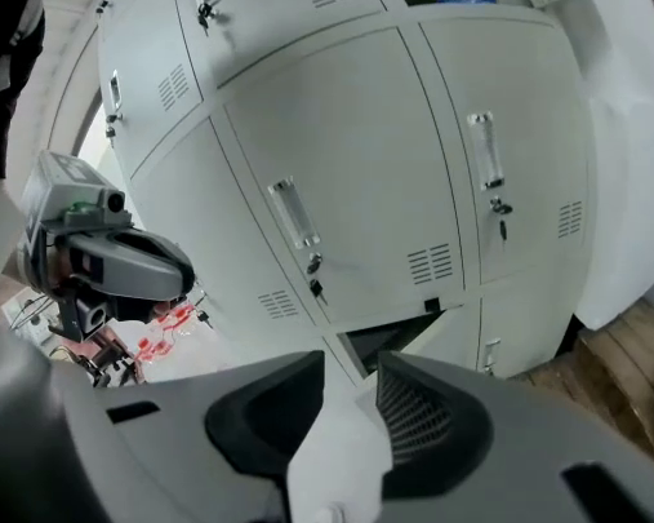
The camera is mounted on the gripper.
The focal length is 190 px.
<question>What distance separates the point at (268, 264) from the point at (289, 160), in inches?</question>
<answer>Just about 6.8 inches.</answer>
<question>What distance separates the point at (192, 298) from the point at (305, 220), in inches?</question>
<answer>Just about 14.1 inches.</answer>
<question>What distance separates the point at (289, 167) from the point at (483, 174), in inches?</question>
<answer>Just about 10.7 inches.</answer>
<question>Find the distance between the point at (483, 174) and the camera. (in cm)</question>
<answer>That's 20.7 centimeters.</answer>
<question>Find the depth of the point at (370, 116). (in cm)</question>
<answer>Estimated at 20.6 centimeters.</answer>
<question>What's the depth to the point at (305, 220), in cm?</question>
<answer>Estimated at 28.7 centimeters.</answer>
